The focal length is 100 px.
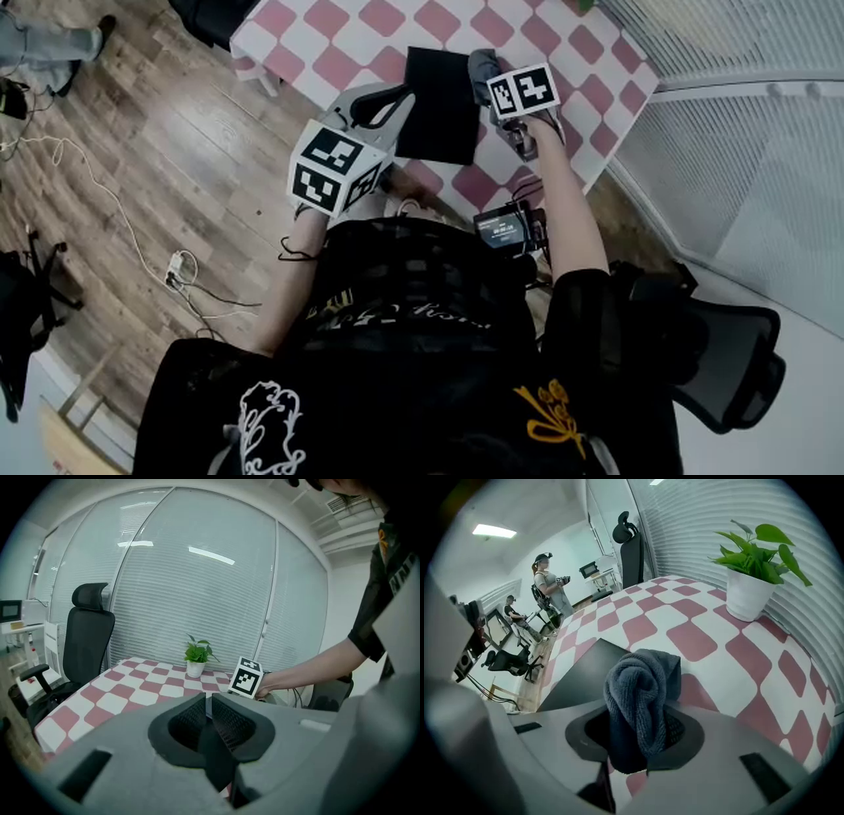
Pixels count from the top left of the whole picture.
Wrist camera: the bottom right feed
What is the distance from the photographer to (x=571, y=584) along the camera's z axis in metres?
2.627

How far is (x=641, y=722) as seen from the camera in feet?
0.218

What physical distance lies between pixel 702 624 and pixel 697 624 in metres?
0.011

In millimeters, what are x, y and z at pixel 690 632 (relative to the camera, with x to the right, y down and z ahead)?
(102, -26, 166)

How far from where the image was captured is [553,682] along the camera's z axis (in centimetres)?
18.2

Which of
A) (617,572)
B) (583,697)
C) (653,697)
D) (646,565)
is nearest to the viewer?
(653,697)

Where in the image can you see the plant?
(754, 564)

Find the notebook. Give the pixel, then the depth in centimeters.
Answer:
(587,674), 15.5 centimeters

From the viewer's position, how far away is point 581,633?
277 millimetres

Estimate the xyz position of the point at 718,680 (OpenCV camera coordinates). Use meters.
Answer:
(0.110, 0.044, 0.103)

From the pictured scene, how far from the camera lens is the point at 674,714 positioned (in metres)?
0.067

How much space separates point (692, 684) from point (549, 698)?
0.244 metres

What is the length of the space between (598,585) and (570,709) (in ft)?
9.632

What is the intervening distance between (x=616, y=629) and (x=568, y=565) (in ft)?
12.388

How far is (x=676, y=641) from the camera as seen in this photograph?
0.163 meters

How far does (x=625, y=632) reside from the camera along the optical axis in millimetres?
218

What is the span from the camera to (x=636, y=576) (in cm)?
53.6

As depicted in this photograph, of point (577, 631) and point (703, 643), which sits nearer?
point (703, 643)

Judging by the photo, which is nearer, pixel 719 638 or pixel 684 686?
pixel 684 686

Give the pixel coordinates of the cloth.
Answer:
[643, 692]
